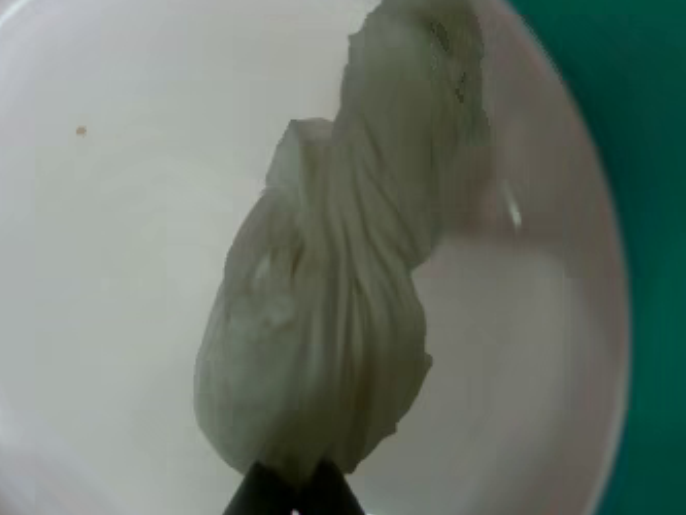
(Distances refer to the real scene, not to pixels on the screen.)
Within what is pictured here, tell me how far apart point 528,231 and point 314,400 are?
0.05 meters

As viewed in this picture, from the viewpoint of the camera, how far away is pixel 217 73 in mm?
144

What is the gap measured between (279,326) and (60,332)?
9.0 cm

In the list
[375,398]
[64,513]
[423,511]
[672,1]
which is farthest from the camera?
[64,513]

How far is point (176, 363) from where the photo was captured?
0.16 meters

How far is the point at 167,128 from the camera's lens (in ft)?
0.49

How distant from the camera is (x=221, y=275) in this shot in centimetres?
15.2

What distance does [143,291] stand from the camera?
158mm

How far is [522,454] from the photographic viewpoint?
0.13m

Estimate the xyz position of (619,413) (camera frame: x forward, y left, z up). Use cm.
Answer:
(11.8, -4.7, -2.7)

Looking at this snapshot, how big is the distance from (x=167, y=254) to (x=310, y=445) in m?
0.07

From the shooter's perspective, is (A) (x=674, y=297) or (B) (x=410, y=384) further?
(A) (x=674, y=297)

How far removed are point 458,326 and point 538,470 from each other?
3.1cm

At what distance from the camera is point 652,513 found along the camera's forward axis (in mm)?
142

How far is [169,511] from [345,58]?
0.12 m

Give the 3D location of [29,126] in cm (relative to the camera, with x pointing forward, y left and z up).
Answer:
(15.7, 7.7, 3.2)

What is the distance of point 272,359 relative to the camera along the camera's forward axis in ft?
0.33

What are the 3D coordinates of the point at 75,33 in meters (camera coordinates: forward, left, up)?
(0.148, 0.061, 0.051)

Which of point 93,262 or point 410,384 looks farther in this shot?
point 93,262

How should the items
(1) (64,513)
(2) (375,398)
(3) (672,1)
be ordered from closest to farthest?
(2) (375,398), (3) (672,1), (1) (64,513)

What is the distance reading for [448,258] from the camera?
0.449 ft

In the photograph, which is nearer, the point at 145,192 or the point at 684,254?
the point at 684,254

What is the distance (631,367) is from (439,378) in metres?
0.04
